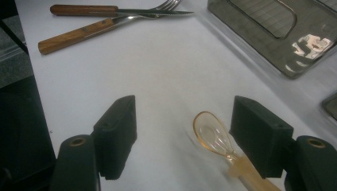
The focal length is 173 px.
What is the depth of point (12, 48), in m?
1.070
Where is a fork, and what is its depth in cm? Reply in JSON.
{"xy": [115, 23], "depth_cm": 22.7}
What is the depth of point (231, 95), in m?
0.182
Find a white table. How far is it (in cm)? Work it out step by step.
Pixel: (158, 72)
Opposite edges: (40, 95), (326, 95)
Size in pixels = 326 − 40 = 286 px
Real size ≈ 30.7 cm
Depth = focal length × real size / size in pixels = 173 × 30.7 / 286 = 18.6 cm
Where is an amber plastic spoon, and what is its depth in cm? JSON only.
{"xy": [214, 137], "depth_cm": 16.3}
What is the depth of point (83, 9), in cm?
24.1
